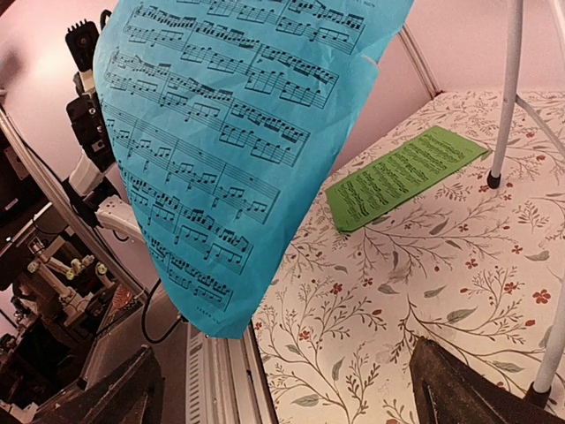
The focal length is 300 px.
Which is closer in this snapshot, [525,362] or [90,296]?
[525,362]

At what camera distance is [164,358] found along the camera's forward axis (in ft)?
1.568

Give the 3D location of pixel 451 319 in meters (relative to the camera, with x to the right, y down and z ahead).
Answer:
(0.162, 0.106, 0.248)

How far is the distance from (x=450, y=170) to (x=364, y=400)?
369mm

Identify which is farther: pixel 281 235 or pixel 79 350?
pixel 79 350

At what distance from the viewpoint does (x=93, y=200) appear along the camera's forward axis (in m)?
0.555

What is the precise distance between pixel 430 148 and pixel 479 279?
1.115 ft

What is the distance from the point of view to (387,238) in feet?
1.344

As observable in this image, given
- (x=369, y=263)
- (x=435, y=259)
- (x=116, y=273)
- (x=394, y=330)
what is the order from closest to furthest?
(x=394, y=330) → (x=435, y=259) → (x=369, y=263) → (x=116, y=273)

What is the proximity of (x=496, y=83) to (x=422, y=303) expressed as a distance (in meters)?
0.610

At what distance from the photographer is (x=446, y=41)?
2.031 feet

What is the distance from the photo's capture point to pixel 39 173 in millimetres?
596

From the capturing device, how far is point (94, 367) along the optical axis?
60.9cm

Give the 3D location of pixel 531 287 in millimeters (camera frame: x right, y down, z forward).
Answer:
(232, 73, 210)

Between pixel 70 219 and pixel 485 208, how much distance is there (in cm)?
87.7

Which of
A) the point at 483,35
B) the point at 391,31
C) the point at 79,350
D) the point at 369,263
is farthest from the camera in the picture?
the point at 79,350

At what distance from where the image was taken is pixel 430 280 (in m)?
0.304

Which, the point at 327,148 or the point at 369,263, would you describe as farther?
the point at 369,263

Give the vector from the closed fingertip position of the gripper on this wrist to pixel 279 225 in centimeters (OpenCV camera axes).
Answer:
(-0.4, -4.3, 8.7)

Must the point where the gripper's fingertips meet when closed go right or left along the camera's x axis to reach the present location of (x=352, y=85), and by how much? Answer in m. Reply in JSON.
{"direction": "right", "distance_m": 0.038}

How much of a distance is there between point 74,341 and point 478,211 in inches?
144.40

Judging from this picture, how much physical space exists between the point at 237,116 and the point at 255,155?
0.027 m

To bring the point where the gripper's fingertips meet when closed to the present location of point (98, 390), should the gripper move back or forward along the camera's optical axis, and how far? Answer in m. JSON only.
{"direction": "back", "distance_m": 0.032}

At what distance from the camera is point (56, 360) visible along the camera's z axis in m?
2.315

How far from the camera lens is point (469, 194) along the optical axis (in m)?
0.366

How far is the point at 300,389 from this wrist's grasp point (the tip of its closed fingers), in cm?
23.8

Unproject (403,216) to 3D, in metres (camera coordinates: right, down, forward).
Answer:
(0.179, 0.010, 0.425)
